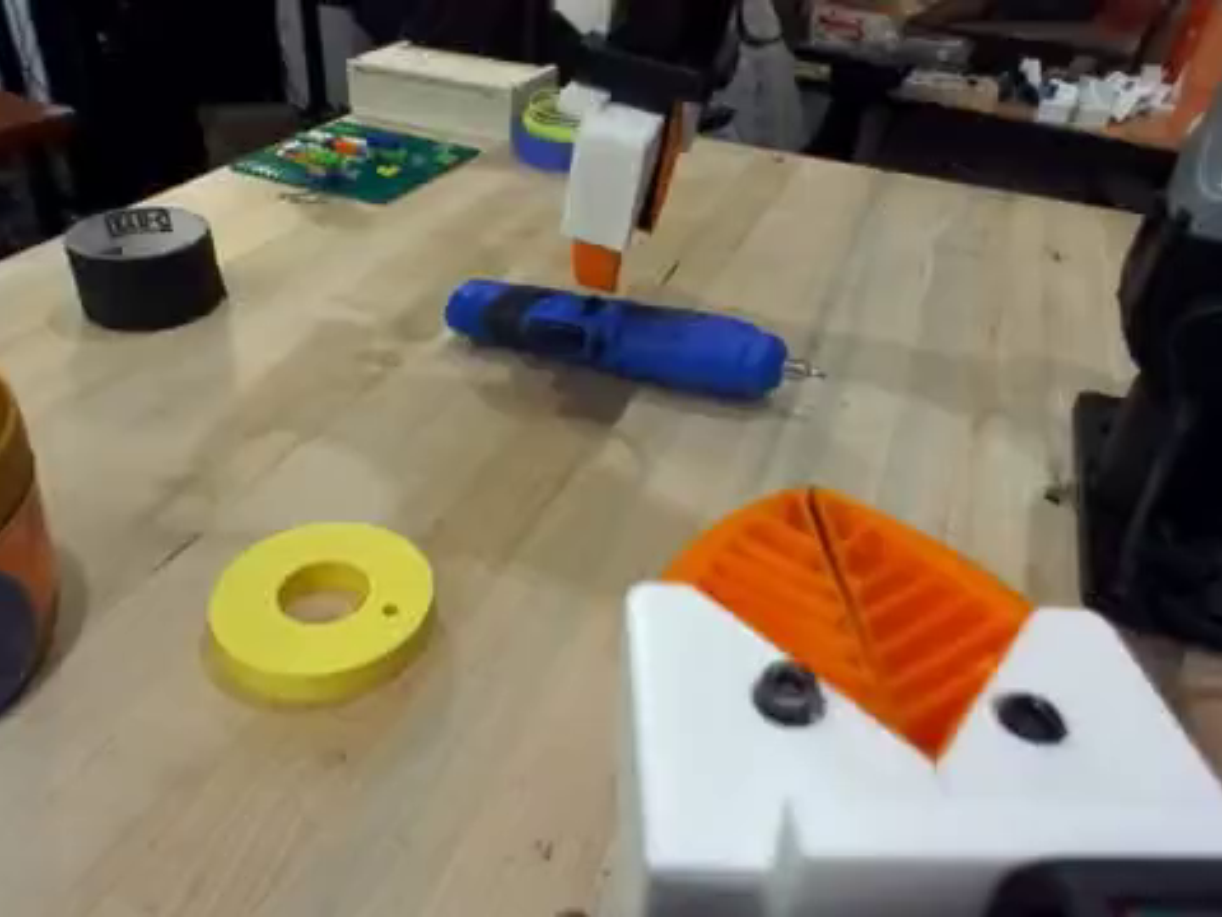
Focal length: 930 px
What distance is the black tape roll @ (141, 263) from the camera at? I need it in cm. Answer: 55.4 centimetres
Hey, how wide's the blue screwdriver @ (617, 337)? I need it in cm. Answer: 4.6 centimetres
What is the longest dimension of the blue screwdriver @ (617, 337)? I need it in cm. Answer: 23.0 centimetres
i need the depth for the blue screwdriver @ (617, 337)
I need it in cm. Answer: 53.2 centimetres
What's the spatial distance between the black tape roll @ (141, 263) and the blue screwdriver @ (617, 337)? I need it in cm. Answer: 28.8 centimetres
